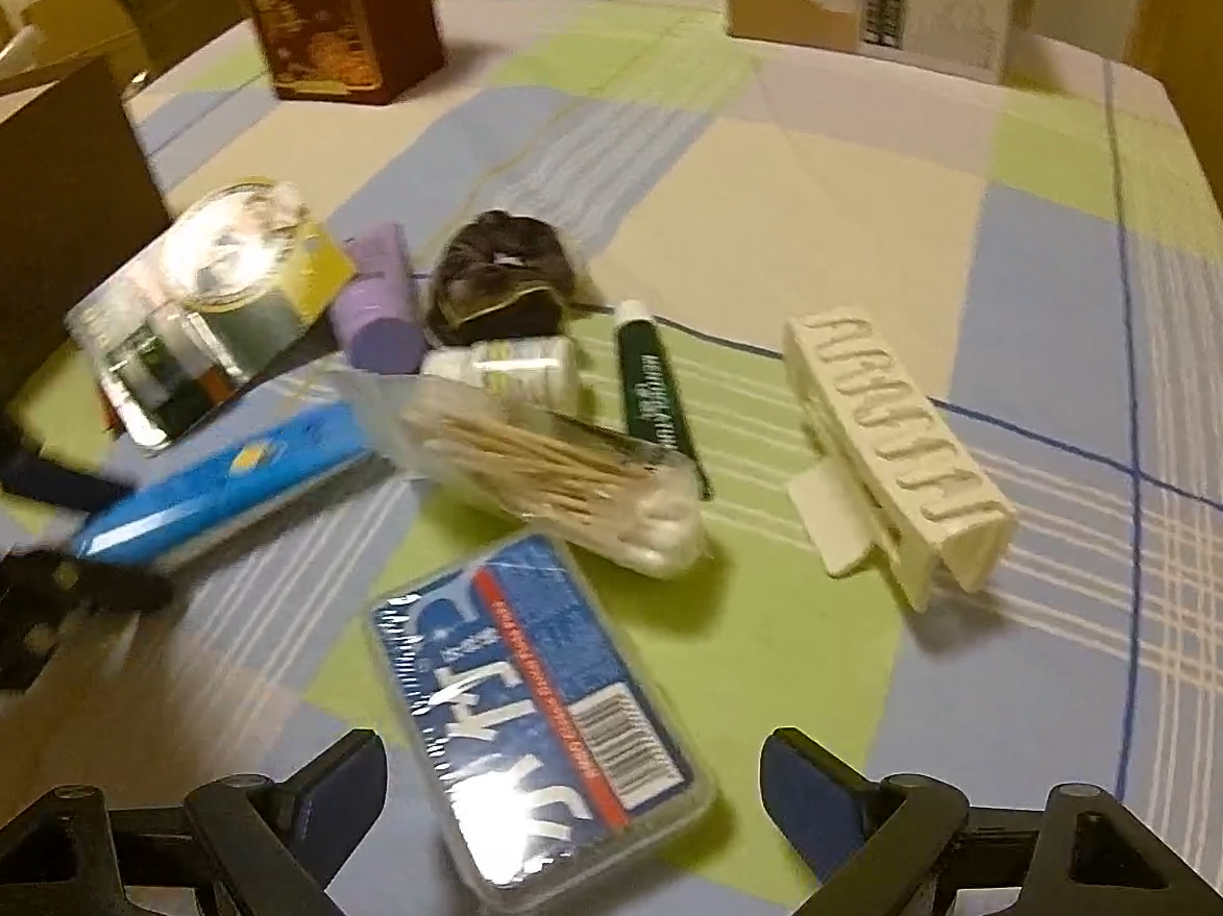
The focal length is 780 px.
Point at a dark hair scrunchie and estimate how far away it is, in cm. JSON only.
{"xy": [505, 277], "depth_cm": 25.5}
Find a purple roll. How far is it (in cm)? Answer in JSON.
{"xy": [371, 315], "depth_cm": 26.1}
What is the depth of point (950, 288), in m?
0.28
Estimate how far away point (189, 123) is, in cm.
46.4
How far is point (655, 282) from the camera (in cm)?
29.4
